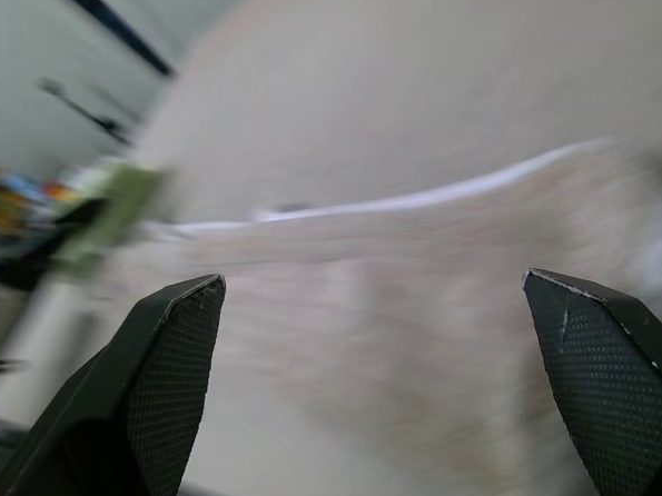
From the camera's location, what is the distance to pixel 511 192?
0.532 ft

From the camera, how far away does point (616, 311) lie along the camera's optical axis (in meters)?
0.070

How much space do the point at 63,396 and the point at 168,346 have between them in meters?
0.016

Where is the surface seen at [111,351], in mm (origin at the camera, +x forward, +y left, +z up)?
(63, 32, -15)

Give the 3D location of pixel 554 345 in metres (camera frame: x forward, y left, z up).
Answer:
(0.086, -0.044, -0.019)

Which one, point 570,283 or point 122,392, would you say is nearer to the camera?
point 122,392

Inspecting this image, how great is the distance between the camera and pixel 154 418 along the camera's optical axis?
64 mm

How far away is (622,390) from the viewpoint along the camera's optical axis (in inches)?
2.58

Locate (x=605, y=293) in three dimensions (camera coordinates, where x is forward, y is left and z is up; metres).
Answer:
(0.075, -0.048, -0.008)

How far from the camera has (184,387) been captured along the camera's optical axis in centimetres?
7.6

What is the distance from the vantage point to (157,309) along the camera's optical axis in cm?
7.3

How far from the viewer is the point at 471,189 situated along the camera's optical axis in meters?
0.179

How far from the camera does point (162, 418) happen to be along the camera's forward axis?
6.7cm

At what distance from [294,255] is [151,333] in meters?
0.173

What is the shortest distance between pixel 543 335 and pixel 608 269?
44 mm

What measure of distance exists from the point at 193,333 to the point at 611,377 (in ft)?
0.236

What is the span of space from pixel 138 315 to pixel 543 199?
13.3 centimetres

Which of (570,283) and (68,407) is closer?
(68,407)

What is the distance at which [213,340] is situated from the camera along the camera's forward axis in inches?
3.79

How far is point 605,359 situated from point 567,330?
0.012 m
